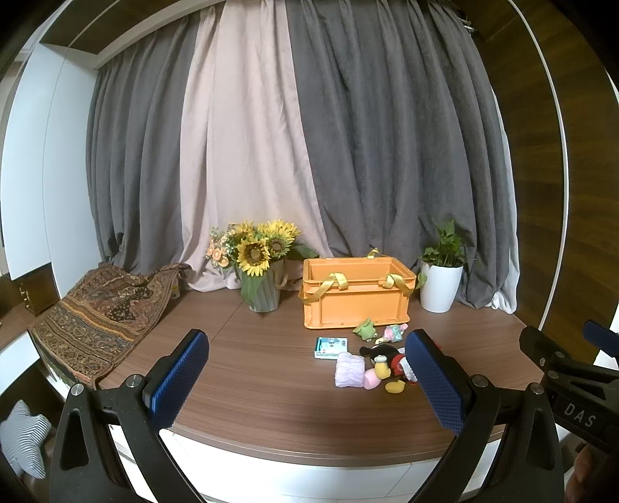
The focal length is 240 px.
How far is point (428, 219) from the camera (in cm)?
74.6
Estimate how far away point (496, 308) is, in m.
0.61
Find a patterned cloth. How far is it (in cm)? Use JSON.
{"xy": [105, 310], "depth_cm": 59.2}
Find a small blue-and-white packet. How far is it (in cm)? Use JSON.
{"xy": [330, 347], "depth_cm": 50.0}
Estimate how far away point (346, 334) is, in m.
0.58
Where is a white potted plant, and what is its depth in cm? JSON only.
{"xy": [441, 279], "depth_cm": 60.5}
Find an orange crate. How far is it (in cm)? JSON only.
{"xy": [354, 298], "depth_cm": 58.8}
